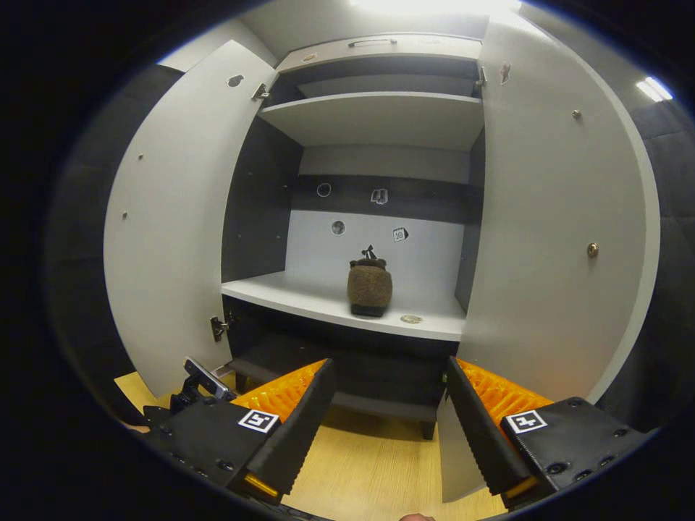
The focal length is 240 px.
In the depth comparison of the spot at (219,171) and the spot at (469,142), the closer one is the spot at (219,171).
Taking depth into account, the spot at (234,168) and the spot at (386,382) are sixty centimetres apart.
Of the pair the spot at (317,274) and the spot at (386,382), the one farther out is the spot at (317,274).
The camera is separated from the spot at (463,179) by fifty-one centimetres.
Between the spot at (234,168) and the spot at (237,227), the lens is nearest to the spot at (234,168).
